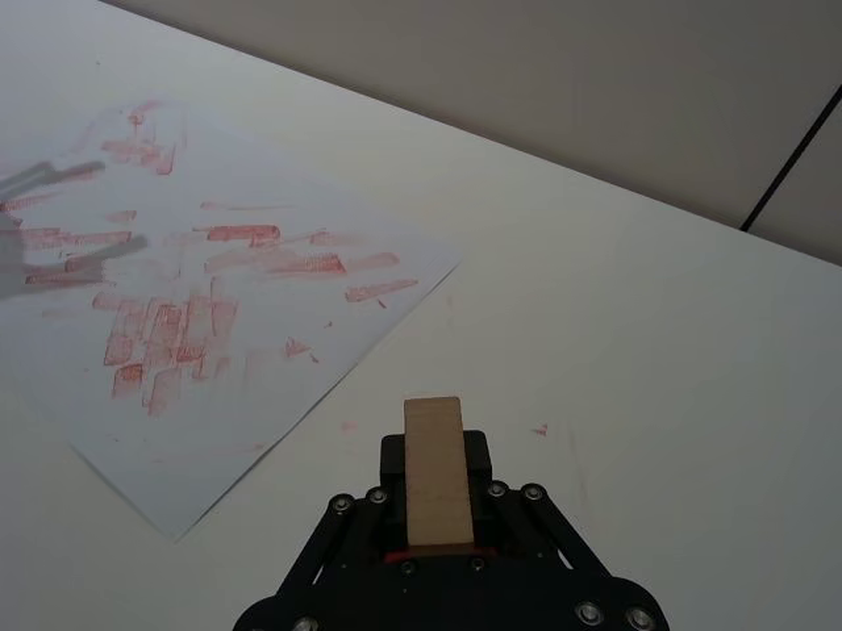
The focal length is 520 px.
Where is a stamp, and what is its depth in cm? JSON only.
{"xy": [434, 471], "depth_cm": 14.3}
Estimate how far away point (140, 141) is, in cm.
36.5
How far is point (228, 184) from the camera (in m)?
0.34
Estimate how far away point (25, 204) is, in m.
0.31
